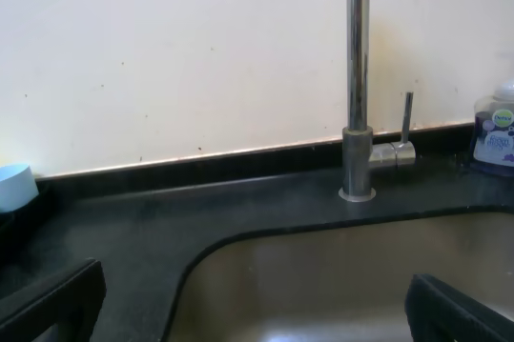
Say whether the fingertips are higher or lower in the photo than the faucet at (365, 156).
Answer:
lower
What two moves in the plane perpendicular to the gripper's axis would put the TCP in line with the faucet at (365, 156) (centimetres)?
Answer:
13.4 cm to the right, 9.2 cm down
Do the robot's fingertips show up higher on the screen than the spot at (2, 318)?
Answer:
yes
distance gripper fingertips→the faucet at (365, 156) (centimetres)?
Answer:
about 33.2 cm
